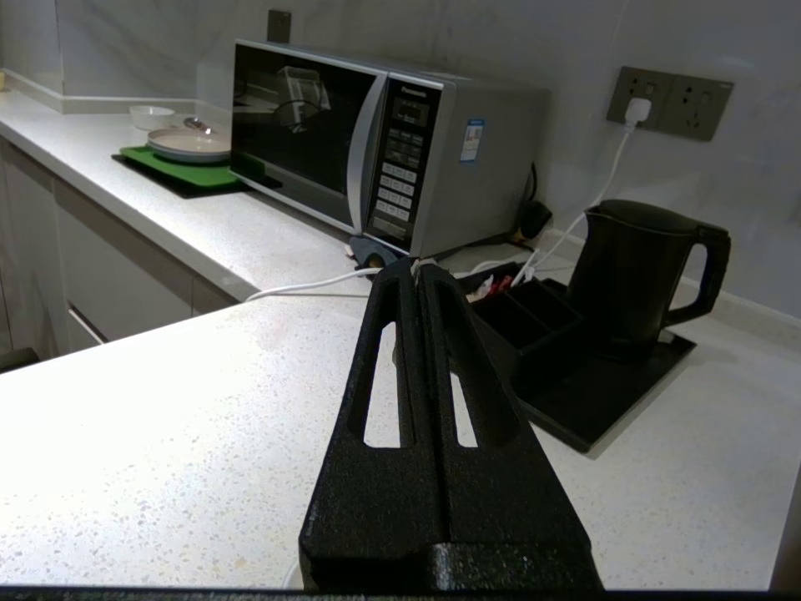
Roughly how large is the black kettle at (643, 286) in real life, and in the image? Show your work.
True span ~ 19.5 cm
Edges: (626, 356), (663, 208)
Span in pixels = sqrt((663 - 626)**2 + (356 - 208)**2) = 153 px
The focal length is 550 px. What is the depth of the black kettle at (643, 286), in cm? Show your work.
Depth = focal length * true span / span in pixels = 550 * 19.5 / 153 = 70.1 cm
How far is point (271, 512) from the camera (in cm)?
42.7
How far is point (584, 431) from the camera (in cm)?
56.2
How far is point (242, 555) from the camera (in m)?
0.388
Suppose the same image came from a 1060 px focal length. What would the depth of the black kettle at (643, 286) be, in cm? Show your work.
Depth = focal length * true span / span in pixels = 1060 * 19.5 / 153 = 135.1 cm
